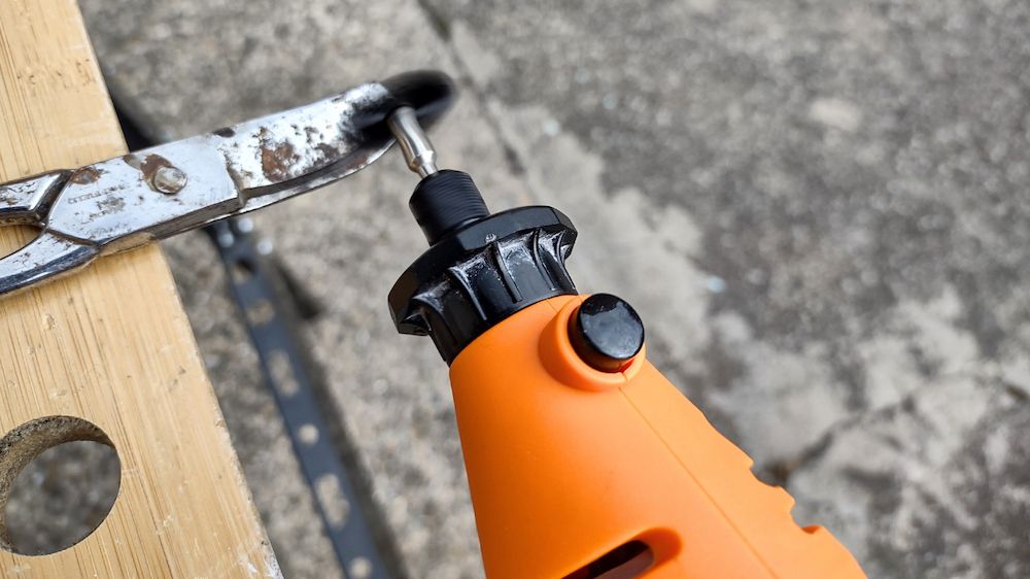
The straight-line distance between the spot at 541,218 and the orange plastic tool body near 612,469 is 4 cm.
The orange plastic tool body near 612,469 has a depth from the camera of 13 cm.
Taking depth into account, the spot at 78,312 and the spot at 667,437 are 9 cm apart.
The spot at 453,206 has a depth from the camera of 14 cm.
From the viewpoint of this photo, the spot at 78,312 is 14 cm away.
